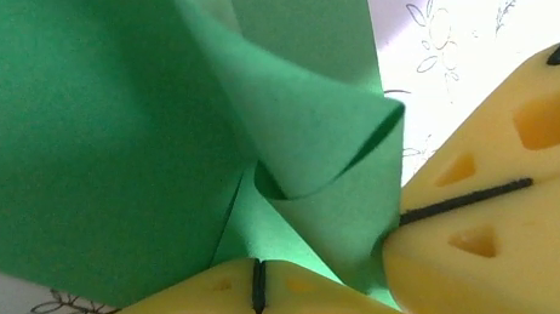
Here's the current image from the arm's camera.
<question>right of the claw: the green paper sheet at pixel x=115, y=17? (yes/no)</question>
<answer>No</answer>
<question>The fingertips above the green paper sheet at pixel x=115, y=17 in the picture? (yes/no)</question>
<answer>No</answer>
